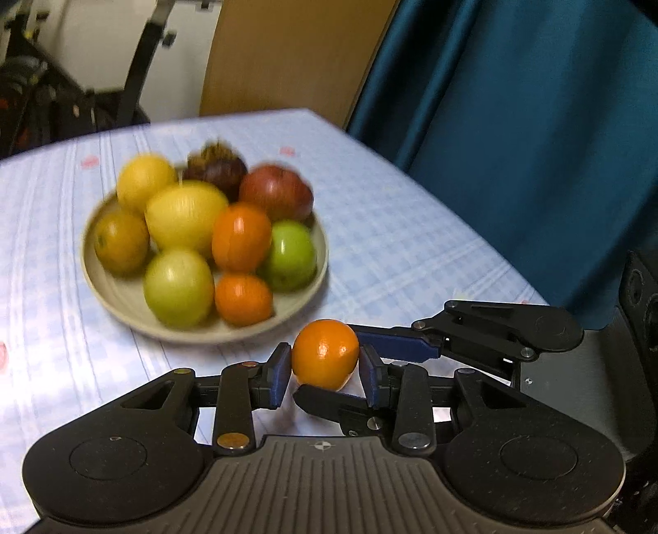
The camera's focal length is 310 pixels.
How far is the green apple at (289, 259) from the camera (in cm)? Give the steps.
Actual size: about 5.1 cm
Endpoints: (280, 291), (301, 223)
Size in pixels = sqrt((301 - 280)^2 + (291 - 223)^2) = 71 px
Distance = focal length * actual size / size in pixels = 310 * 5.1 / 71 = 22.3 cm
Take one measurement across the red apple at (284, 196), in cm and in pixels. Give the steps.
Actual size: about 5.9 cm
Endpoints: (248, 173), (310, 213)
Size in pixels = sqrt((310 - 248)^2 + (213 - 173)^2) = 74 px
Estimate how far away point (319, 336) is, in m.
0.147
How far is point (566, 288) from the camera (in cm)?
35.6
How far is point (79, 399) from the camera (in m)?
0.131
